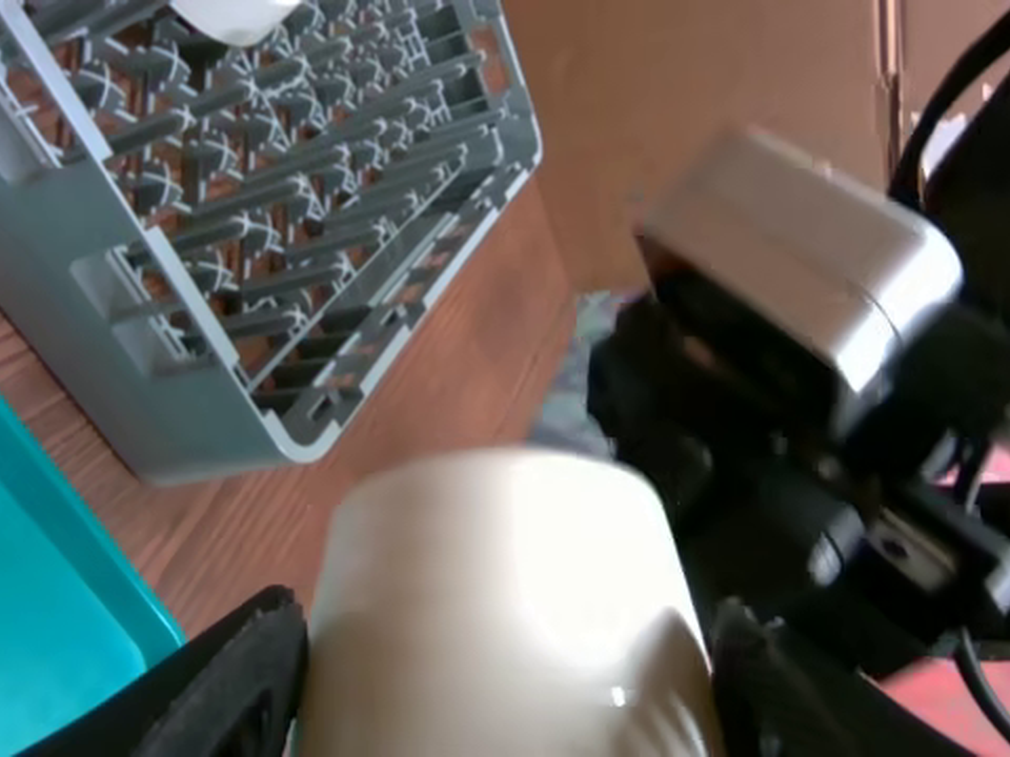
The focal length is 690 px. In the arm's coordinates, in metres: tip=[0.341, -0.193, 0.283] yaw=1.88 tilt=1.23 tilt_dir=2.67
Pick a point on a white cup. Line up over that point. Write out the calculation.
White cup: at (510, 558)
Spot straight below the gripper: (504, 621)
Offset right in the image ≈ -0.009 m
Offset up in the image ≈ 0.008 m
Image right, in the arm's axes = (cos(yaw), sin(yaw)) = (cos(1.88), sin(1.88)) = (-0.304, 0.953)
Image up, in the arm's axes = (-sin(yaw), cos(yaw)) = (-0.953, -0.304)
Move = offset right * image right + offset up * image up = -0.009 * (-0.304, 0.953) + 0.008 * (-0.953, -0.304) = (-0.005, -0.011) m
Target = tip + move = (0.341, -0.193) + (-0.005, -0.011) = (0.336, -0.204) m
Distance to move = sqrt((-0.005)^2 + (-0.011)^2) = 0.012 m
Already lined up (within 0.02 m)? 0.012 < 0.02, so yes
